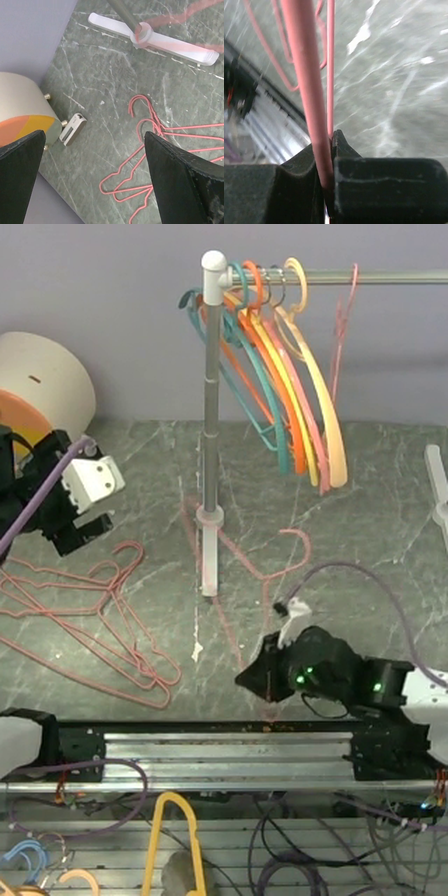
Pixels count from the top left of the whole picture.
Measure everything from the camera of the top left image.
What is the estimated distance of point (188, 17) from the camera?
43.8 centimetres

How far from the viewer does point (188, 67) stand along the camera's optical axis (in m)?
0.429

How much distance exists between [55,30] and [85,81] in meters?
0.214

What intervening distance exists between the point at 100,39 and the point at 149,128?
0.300m

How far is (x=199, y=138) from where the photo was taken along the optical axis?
40.6cm

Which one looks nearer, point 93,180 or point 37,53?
point 93,180

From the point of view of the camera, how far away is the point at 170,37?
434 mm

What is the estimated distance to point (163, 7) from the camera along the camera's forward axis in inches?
18.45

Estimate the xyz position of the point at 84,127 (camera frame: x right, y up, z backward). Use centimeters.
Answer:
(-8.3, -4.6, -55.0)

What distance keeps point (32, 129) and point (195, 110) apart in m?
0.388

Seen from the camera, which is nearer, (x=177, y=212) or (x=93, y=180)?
(x=177, y=212)

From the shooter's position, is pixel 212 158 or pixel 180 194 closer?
pixel 180 194

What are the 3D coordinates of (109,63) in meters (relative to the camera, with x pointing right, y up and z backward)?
(-0.008, 0.141, -0.528)

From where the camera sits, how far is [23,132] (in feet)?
1.427

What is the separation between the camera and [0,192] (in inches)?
3.55

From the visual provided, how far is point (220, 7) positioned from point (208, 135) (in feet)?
0.918

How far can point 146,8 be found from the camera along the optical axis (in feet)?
1.605
